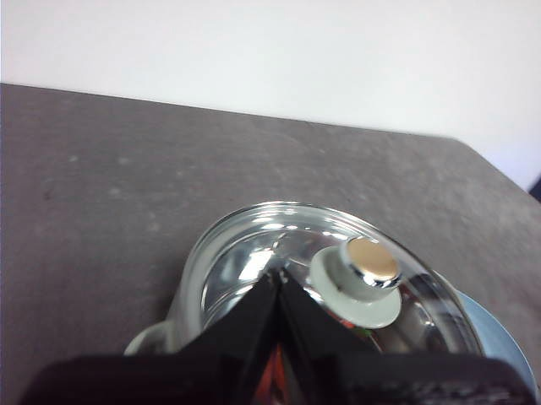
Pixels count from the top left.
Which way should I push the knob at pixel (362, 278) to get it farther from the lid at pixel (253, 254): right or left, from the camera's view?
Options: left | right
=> right
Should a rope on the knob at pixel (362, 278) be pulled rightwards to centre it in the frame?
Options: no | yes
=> no
